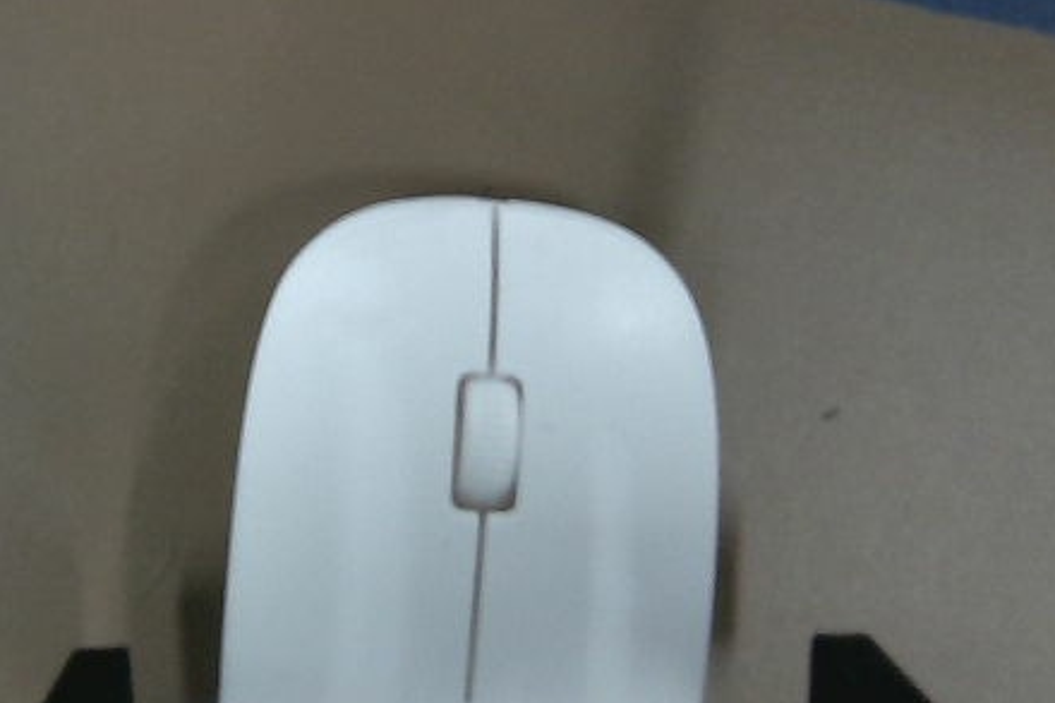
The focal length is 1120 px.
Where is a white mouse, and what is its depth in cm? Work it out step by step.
Pixel: (475, 505)
Endpoints: (237, 512), (716, 537)
Size in pixels = √((716 - 237)² + (537 - 512)²) = 480 px
Real size ≈ 5.9 cm
Depth = focal length · real size / size in pixels = 1120 · 5.9 / 480 = 13.8 cm
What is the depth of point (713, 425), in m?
0.137
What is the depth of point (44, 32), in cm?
14.2
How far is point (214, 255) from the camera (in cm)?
14.7
